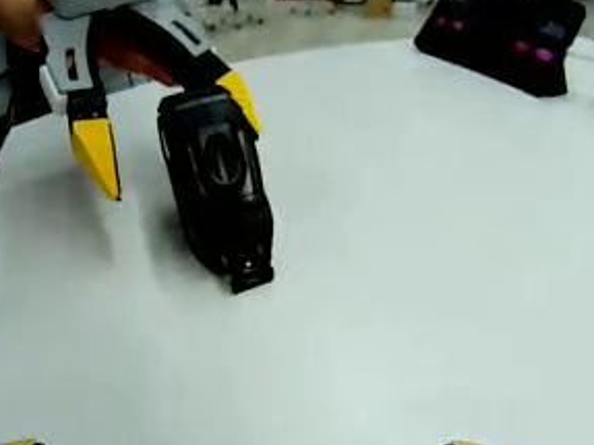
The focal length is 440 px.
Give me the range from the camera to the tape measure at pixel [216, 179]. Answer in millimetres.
approx. 213mm

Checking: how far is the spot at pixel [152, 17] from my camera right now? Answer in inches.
approx. 10.3in

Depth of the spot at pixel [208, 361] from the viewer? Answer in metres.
approx. 0.194m

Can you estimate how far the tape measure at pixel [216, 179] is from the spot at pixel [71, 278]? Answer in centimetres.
approx. 11.7cm

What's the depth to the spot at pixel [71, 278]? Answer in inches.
approx. 9.5in

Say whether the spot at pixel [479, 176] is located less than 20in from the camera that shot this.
yes

